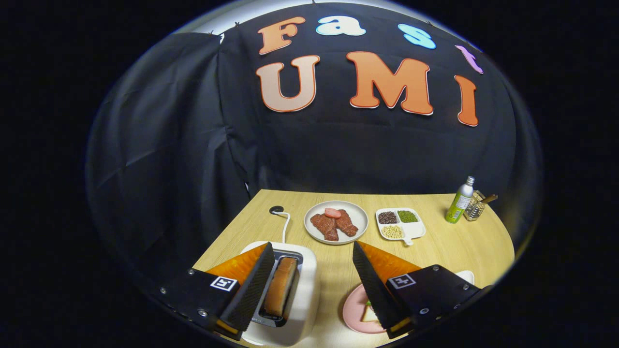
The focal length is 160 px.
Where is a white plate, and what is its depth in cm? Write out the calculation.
Pixel: (358, 214)
Edges: (304, 222), (368, 222)
Size in pixels = 368 - 304 = 64 px
True size ≈ 19.7 cm
Distance from the camera = focal length × true size / size in pixels = 160 × 19.7 / 64 = 49.2 cm
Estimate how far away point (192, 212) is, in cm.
60.6
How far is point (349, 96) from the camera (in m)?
0.533
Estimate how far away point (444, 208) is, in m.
0.471
